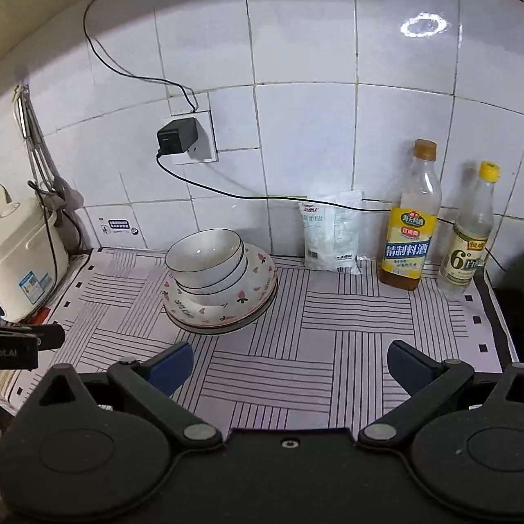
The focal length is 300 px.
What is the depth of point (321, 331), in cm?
47.0
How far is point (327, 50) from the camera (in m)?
0.34
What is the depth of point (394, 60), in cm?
33.1
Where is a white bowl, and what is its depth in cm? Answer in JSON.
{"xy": [204, 256], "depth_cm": 45.5}
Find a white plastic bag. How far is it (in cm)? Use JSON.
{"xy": [331, 229], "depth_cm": 50.0}
